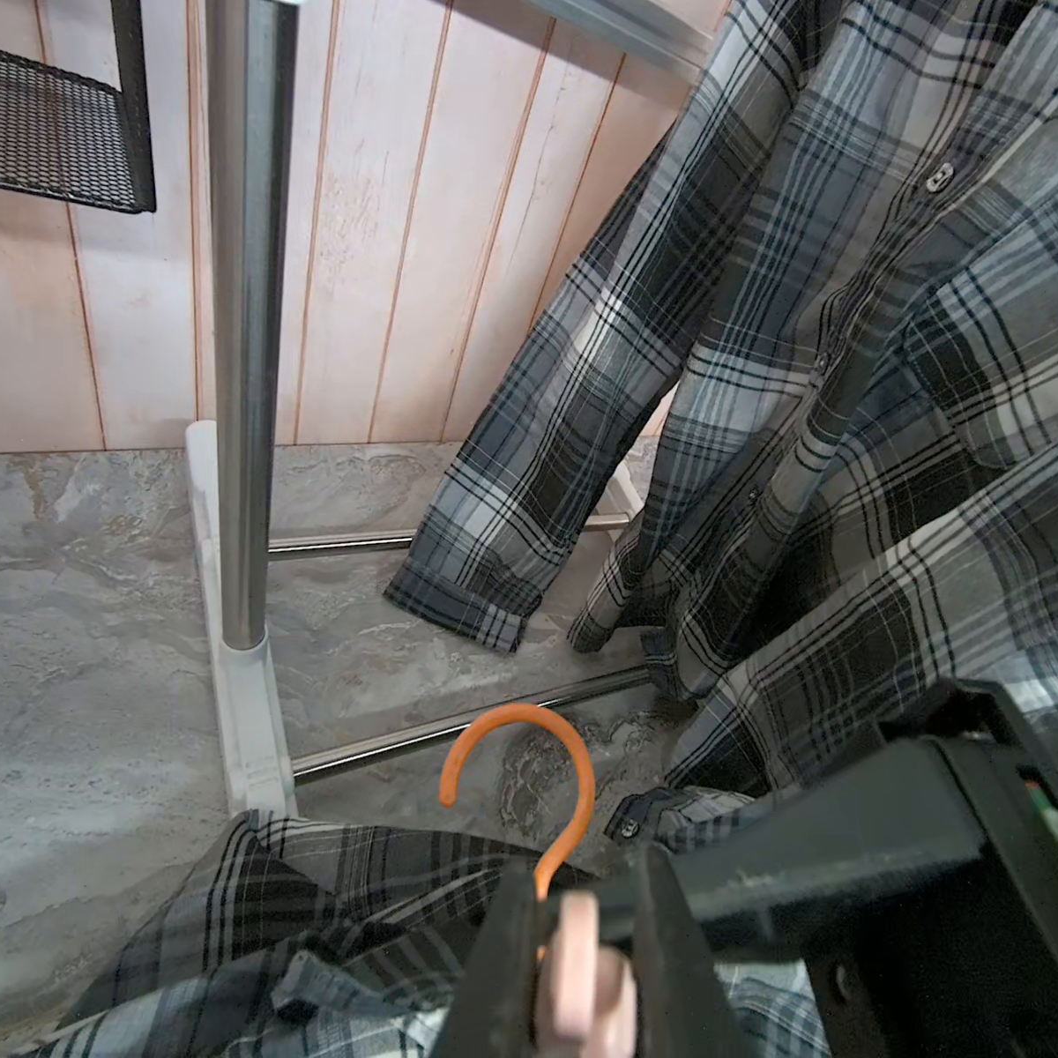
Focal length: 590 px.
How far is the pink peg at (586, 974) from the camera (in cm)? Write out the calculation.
Physical size ≈ 1.0 cm
Edges: (541, 974), (633, 974)
Size in pixels = 633 - 541 = 92 px
Distance = focal length × physical size / size in pixels = 590 × 1.0 / 92 = 6.4 cm
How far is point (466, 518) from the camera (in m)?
0.47
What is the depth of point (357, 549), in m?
0.49
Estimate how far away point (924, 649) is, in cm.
28.3
